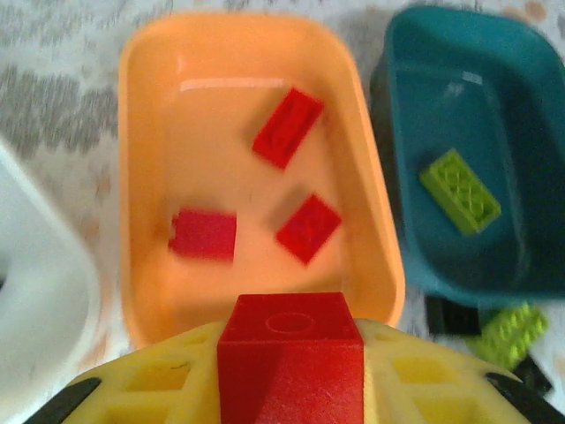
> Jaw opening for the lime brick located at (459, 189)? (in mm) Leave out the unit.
39
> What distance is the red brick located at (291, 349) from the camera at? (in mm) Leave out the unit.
73
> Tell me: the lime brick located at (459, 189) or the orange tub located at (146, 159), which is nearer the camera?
orange tub
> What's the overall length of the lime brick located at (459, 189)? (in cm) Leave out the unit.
6.8
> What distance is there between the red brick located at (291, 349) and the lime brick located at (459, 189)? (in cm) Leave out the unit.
26.7
